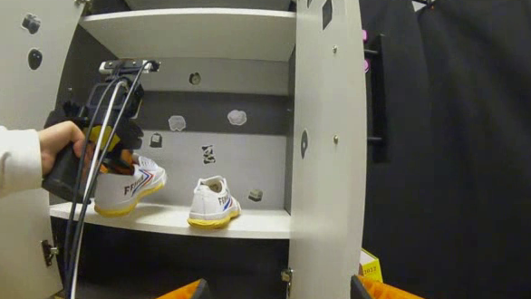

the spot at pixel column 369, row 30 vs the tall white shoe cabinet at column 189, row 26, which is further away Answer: When the spot at pixel column 369, row 30 and the tall white shoe cabinet at column 189, row 26 are compared by camera distance, the farther is the spot at pixel column 369, row 30.
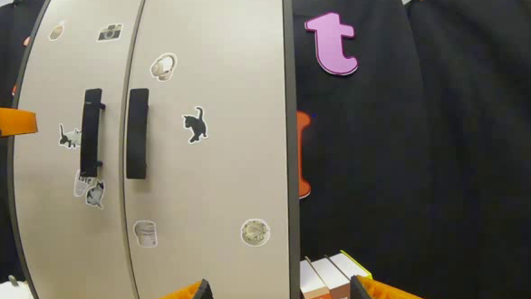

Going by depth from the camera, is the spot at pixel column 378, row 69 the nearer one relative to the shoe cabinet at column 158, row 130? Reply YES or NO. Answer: NO
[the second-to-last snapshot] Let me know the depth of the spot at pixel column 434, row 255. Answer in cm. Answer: The estimated depth of the spot at pixel column 434, row 255 from the camera is 86.3cm.
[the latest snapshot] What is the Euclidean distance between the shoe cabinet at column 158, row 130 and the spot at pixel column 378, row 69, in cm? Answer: The distance of the shoe cabinet at column 158, row 130 from the spot at pixel column 378, row 69 is about 83.4cm.
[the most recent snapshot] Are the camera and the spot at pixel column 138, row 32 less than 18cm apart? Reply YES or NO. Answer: NO
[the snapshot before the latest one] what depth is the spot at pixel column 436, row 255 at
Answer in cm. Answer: From where the picture was taken, the spot at pixel column 436, row 255 is about 85.6cm away.
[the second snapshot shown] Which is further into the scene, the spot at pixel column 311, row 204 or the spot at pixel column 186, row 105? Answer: As for the spot at pixel column 311, row 204 and the spot at pixel column 186, row 105, the farther away is the spot at pixel column 311, row 204.
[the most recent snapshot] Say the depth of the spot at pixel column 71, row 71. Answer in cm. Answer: The photo places the spot at pixel column 71, row 71 at a depth of 41.8cm.
